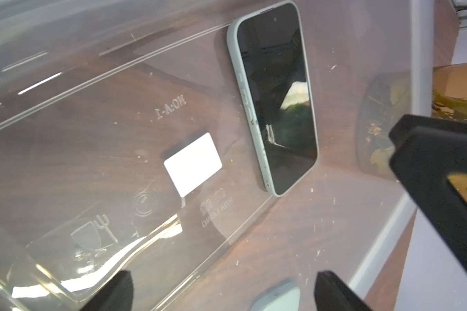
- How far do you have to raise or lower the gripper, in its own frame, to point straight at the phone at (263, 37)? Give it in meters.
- 0.073 m up
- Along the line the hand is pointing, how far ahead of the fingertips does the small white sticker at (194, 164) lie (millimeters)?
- roughly 89 mm
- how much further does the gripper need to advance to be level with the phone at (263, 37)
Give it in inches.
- roughly 5.5 in
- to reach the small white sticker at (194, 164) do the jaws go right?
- nope
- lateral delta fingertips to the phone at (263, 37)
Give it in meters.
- 0.035 m to the right
